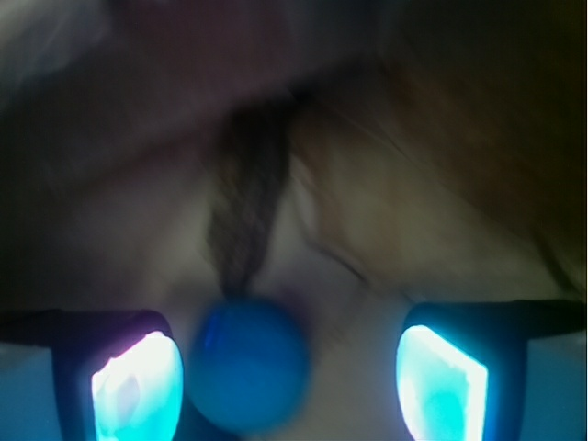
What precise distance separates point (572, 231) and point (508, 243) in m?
0.025

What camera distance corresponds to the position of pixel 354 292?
0.405ft

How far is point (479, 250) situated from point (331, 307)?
69 mm

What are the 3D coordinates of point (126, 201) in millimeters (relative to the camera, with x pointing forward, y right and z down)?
(105, -54, -8)

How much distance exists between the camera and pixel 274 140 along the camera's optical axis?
0.111 m

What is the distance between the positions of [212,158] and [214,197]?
0.015m

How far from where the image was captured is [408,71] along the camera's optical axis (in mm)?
110

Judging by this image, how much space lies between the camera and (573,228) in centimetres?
11.0

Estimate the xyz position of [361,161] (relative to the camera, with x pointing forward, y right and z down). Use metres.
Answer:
(0.124, 0.034, -0.026)

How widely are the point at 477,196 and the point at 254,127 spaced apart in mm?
99

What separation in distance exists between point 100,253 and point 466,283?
0.144 metres

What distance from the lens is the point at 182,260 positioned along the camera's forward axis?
0.117m

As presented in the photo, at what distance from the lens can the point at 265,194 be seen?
0.110 metres

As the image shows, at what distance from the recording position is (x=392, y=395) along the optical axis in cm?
12.0

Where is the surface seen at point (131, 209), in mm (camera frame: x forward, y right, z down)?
(107, -53, -5)

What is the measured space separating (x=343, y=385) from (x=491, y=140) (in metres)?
0.114

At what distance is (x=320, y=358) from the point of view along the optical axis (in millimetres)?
120

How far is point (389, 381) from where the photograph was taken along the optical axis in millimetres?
121
